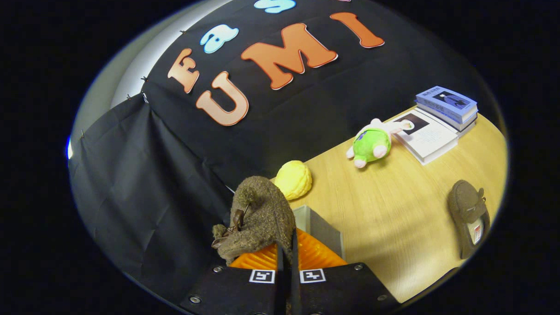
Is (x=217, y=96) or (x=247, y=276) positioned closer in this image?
(x=247, y=276)

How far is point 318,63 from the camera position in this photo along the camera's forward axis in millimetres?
533

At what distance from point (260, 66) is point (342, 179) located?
66.7 cm

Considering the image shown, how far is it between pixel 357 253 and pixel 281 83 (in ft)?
2.53

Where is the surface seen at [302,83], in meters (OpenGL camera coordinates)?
(0.096, 0.390, -0.608)

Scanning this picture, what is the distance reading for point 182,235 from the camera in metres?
0.60

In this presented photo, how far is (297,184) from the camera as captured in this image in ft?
1.65

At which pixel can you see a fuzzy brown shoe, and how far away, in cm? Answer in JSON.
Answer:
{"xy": [259, 218], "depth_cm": 12.3}

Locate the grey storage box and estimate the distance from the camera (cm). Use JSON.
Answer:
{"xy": [323, 227], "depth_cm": 24.4}

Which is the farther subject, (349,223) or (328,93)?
(328,93)

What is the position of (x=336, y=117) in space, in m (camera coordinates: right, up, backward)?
(0.265, 0.222, -0.669)

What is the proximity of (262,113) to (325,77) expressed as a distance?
0.37 m

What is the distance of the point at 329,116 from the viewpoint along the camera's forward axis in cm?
67.5

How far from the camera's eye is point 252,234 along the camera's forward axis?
0.10 m

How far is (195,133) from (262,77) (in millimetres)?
608

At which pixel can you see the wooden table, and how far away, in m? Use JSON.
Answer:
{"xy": [395, 225], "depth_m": 0.230}

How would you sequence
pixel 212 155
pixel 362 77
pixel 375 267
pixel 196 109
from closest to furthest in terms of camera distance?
pixel 375 267, pixel 362 77, pixel 196 109, pixel 212 155

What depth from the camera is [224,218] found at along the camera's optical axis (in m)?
0.87

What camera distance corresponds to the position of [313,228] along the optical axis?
214 mm

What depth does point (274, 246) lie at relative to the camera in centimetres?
10.2

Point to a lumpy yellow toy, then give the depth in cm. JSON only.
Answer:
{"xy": [294, 179], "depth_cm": 51.1}
